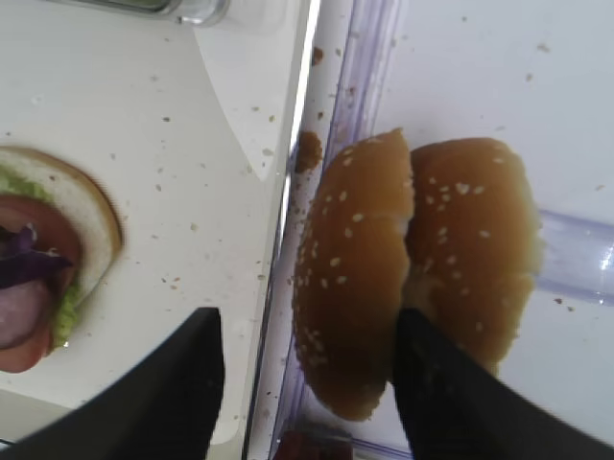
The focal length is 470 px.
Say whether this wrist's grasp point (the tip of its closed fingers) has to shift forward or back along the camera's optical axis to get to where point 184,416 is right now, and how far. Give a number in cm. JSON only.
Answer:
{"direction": "back", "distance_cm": 3.1}

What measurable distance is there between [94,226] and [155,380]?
0.499ft

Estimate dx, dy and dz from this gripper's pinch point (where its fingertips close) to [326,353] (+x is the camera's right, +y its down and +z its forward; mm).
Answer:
(5, 4, 6)

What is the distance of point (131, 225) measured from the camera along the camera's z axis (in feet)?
0.74

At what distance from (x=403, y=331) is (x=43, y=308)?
0.17 meters

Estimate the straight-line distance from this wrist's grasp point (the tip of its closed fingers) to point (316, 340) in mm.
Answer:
7

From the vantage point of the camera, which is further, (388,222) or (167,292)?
(167,292)

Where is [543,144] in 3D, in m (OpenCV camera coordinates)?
(0.093, -0.028, 0.187)

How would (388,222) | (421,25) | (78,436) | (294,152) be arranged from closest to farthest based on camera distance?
(78,436) < (388,222) < (421,25) < (294,152)

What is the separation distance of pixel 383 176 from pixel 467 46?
0.297 feet

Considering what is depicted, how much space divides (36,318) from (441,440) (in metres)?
0.19

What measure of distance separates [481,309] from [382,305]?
2.8 cm

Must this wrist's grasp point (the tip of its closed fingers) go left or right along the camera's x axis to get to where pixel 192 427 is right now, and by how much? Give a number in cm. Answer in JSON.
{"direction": "left", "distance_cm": 2.3}

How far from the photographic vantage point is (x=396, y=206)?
0.12 meters

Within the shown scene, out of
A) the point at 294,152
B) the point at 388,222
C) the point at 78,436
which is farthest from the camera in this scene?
the point at 294,152

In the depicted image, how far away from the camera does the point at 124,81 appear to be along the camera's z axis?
0.20 metres

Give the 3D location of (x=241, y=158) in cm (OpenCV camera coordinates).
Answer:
(-3.0, -2.5, 20.7)

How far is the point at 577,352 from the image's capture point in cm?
21.2

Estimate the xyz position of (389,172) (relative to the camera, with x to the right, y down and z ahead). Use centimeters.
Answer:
(2.1, -1.1, 12.2)

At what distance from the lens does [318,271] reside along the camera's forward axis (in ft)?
0.41

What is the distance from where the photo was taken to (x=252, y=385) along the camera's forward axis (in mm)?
246

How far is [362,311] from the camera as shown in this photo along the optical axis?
117mm

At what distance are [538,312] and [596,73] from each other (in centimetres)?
10.2

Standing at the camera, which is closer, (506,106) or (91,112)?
(506,106)

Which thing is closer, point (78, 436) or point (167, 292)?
point (78, 436)

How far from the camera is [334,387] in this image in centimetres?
12.7

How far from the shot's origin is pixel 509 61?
0.18m
